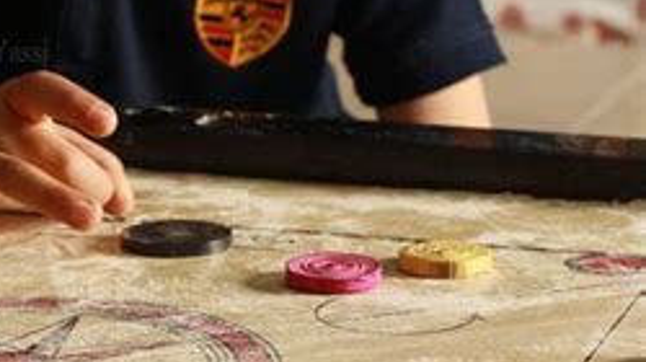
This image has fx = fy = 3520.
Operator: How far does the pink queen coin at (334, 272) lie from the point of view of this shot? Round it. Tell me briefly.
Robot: About 45 inches from the camera.
